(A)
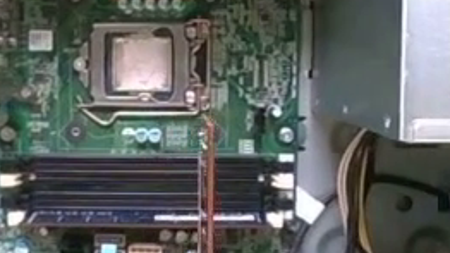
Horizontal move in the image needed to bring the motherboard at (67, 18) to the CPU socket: right.
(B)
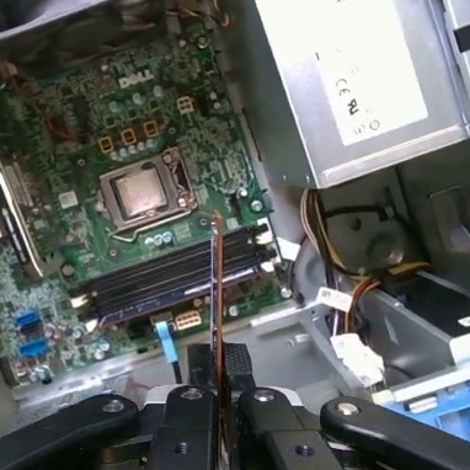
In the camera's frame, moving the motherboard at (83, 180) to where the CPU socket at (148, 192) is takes 5.2 centimeters to the right, 1.0 centimeters down and 0.6 centimeters back.
